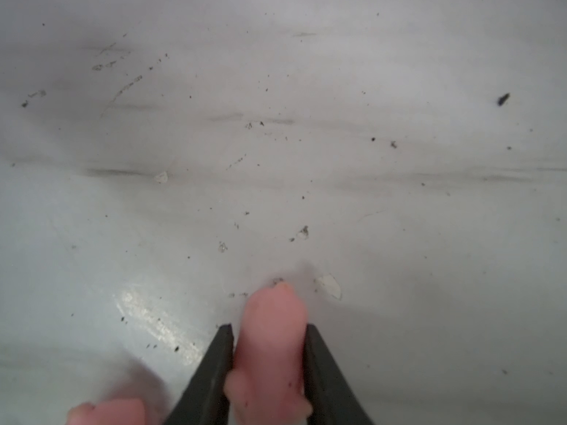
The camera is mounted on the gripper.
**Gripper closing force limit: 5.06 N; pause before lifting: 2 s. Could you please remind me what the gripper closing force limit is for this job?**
5.06 N

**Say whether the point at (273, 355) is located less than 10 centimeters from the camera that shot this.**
Yes.

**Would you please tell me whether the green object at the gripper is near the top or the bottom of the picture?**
Near the bottom, but it's pink, not green.

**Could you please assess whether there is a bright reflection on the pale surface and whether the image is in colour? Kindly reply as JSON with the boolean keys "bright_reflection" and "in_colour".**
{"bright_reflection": true, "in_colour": true}

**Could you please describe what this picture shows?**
A pink object sits between two dark gripper fingers over a scuffed, pale surface, with another pink object partly visible at the lower left.

